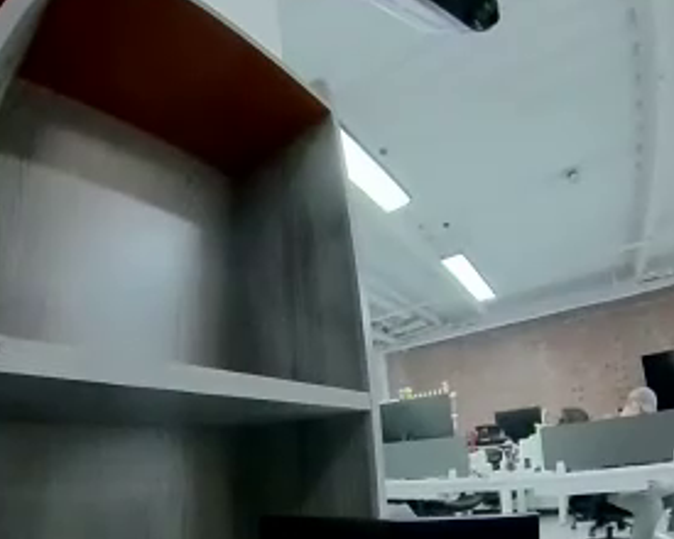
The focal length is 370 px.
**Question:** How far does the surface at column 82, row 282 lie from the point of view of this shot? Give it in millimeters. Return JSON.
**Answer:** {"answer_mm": 238}

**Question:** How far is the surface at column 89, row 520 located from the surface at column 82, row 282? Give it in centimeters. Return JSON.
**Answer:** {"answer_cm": 17.0}

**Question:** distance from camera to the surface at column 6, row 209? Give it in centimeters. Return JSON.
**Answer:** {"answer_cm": 21.1}

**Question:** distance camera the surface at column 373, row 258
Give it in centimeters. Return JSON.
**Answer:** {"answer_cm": 384.2}

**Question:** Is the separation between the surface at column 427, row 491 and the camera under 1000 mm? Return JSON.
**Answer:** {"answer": false}

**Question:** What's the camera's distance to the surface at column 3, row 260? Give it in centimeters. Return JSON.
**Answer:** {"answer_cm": 19.7}

